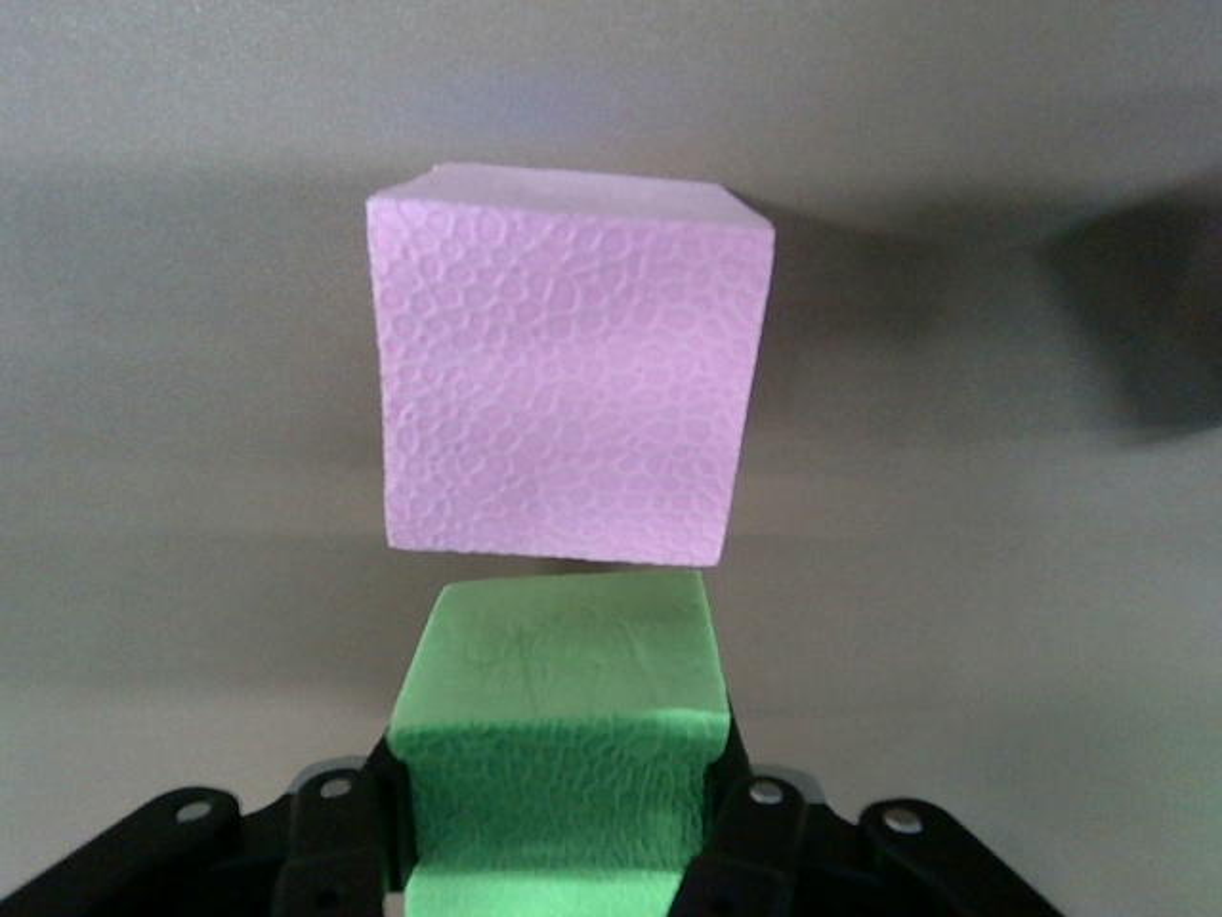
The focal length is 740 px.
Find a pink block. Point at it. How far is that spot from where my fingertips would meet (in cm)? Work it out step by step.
Where the fingertips would meet: pixel (570, 746), depth ≈ 16.4 cm
Pink block: pixel (569, 316), depth ≈ 10.7 cm
Forward = object depth - fingertip depth = 10.7 - 16.4 = -5.7 cm
Right of the fingertips ≈ 0.4 cm
Down from the fingertips ≈ -8.4 cm
Straight-line distance = √(forward² + right² + down²) = √((-5.7)² + 0.4² + (-8.4)²) = 10.2 cm
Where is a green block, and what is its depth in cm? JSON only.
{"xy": [562, 717], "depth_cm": 12.0}
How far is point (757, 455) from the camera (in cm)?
18.9
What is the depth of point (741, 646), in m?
0.218
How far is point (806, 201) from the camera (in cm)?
16.2
